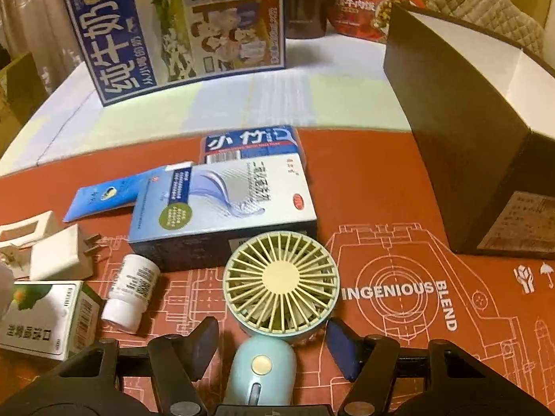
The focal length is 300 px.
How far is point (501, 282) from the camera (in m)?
0.181
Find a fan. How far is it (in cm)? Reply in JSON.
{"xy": [280, 285], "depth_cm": 14.0}
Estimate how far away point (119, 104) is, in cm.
35.1
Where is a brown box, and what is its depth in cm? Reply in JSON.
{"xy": [501, 130], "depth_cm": 12.3}
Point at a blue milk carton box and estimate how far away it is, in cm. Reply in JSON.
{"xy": [145, 33], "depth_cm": 27.8}
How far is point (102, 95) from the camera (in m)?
0.336
